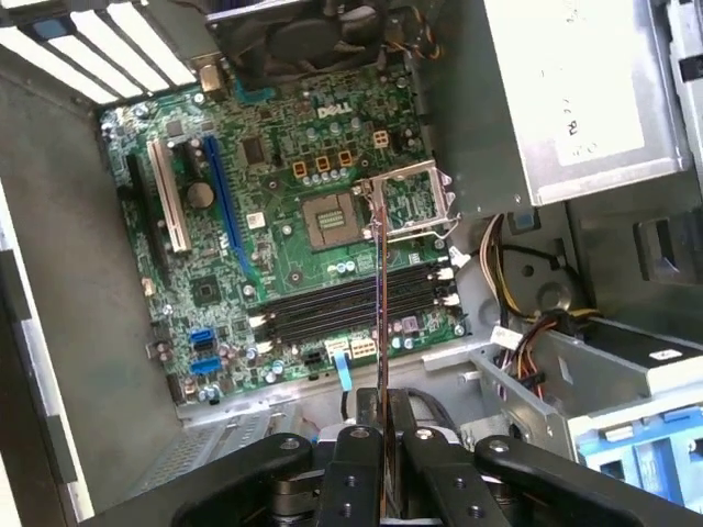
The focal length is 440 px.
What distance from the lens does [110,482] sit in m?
0.255

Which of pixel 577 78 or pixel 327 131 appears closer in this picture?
pixel 577 78

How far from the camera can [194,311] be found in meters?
0.348

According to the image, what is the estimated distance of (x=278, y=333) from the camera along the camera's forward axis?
344mm

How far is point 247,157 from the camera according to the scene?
1.118ft

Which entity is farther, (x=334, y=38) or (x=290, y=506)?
(x=334, y=38)

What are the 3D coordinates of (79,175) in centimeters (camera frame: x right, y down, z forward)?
(-19.1, -6.5, 30.1)

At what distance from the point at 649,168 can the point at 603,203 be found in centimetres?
10.8

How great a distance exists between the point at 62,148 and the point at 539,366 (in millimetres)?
381

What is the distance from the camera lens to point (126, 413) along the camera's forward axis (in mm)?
288

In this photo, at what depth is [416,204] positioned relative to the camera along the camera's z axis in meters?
0.349

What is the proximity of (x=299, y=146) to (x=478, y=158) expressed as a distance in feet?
0.482

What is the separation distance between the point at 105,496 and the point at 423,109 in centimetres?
34.6

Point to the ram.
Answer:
[380, 320]

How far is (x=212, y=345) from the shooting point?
1.127 ft

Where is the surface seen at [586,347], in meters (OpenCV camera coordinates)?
(0.146, 0.049, 0.270)

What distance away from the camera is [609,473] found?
209 millimetres

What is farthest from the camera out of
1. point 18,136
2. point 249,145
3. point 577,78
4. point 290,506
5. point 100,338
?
point 249,145
